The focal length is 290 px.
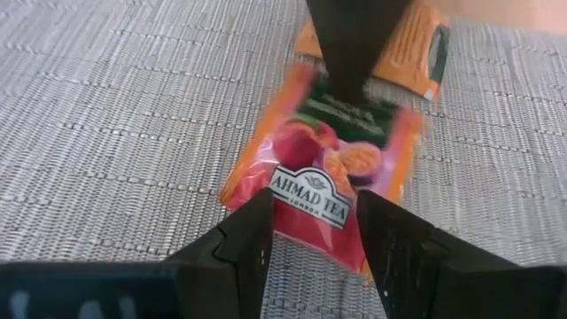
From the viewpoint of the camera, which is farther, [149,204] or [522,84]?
[522,84]

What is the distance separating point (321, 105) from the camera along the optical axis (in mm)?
117

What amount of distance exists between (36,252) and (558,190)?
0.656 feet

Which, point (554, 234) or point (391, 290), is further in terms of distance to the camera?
point (554, 234)

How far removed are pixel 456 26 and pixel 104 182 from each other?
18.8 centimetres

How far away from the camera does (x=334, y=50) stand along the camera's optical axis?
0.109 metres

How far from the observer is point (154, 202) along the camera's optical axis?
9.9 cm

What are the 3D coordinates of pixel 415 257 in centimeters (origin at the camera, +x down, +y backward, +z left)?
(2.2, -6.4, -3.0)

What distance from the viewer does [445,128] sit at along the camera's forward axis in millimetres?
128

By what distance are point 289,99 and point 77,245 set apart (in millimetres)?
91

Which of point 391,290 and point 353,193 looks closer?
point 391,290

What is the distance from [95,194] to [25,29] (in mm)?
96

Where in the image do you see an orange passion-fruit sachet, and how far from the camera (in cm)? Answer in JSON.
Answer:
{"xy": [332, 168], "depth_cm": 10.6}

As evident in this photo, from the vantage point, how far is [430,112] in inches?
5.17

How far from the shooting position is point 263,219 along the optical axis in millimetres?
85

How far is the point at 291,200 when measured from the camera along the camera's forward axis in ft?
0.332

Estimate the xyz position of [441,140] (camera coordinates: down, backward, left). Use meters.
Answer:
(-0.009, -0.125, -0.070)

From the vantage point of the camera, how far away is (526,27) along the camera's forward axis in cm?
16.1
